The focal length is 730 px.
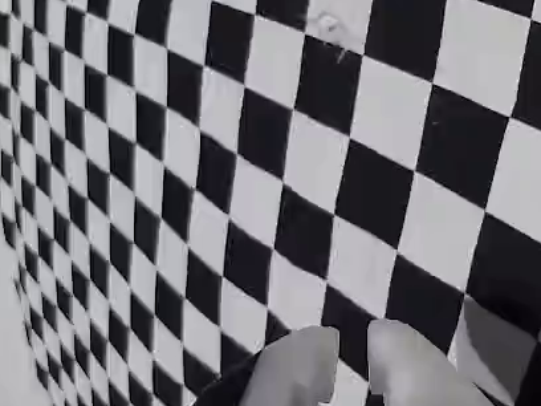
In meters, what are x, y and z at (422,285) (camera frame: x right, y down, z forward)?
(0.034, 0.019, 0.162)

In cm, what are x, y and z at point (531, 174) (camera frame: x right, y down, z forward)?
(5.0, -0.6, 13.3)

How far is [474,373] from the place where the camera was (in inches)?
6.06

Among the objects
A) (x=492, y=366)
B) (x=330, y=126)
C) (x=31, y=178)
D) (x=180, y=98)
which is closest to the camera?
(x=492, y=366)

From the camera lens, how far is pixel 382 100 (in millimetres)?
159

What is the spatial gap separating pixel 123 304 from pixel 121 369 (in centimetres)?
3.7

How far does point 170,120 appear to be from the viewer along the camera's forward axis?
0.758 feet

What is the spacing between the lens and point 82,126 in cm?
28.6

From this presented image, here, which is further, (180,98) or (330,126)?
(180,98)

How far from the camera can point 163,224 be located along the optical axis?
249mm

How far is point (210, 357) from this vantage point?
0.790 feet

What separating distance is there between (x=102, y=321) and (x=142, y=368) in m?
0.036

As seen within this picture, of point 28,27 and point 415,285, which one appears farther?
point 28,27

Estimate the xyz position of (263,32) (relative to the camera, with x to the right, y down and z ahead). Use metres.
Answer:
(-0.002, -0.044, 0.186)

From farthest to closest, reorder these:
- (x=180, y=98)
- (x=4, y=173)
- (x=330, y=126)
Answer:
(x=4, y=173)
(x=180, y=98)
(x=330, y=126)

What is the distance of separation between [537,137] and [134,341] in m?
0.203

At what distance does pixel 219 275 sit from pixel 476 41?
0.389 feet

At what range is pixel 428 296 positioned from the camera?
0.526ft

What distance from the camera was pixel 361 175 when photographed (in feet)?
0.557

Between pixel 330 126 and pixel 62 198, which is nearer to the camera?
pixel 330 126

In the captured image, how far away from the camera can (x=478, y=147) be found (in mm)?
142

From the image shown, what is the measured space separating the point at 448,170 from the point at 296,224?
0.055 m

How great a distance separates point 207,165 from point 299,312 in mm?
53
